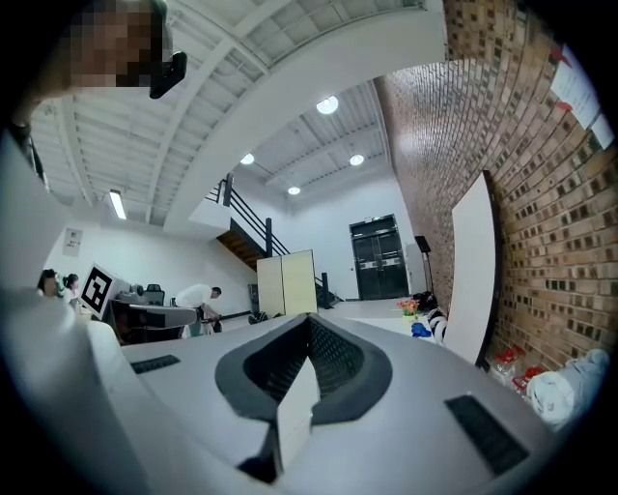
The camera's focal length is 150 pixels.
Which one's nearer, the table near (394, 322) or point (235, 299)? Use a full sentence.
Checking the table near (394, 322) against point (235, 299), the one with less depth is the table near (394, 322).
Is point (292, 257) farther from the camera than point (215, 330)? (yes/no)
Yes.
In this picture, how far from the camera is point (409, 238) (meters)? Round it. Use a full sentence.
The distance between the lens and point (409, 238) is 4.9 metres.
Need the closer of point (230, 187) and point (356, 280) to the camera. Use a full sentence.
Of point (230, 187) and point (356, 280), the camera is closer to point (230, 187).
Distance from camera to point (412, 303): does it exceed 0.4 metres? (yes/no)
Yes.
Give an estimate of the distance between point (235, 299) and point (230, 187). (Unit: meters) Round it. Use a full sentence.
distance from point (235, 299) to point (230, 187) is roughly 3.5 metres
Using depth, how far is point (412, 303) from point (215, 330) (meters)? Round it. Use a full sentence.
As the crow flies, point (412, 303) to point (215, 330) is 3.2 metres.
